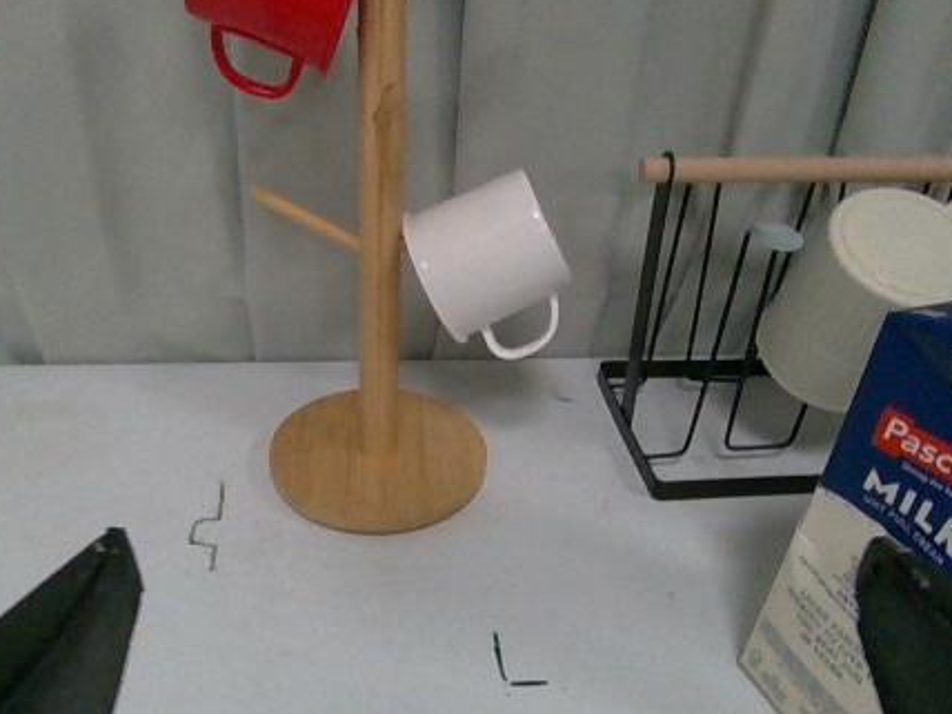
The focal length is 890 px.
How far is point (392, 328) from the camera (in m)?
0.462
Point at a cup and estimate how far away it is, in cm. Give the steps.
Position in the image: (483, 252)
Opposite edges: (429, 302), (557, 244)
Apparent size = sqrt((557 - 429)**2 + (302 - 244)**2) = 141 px
Real size ~ 6.6 cm
Depth = focal length * real size / apparent size = 890 * 6.6 / 141 = 41.7 cm
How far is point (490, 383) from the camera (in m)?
0.600
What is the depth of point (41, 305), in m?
0.568
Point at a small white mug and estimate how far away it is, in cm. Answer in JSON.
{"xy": [890, 252], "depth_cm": 41.4}
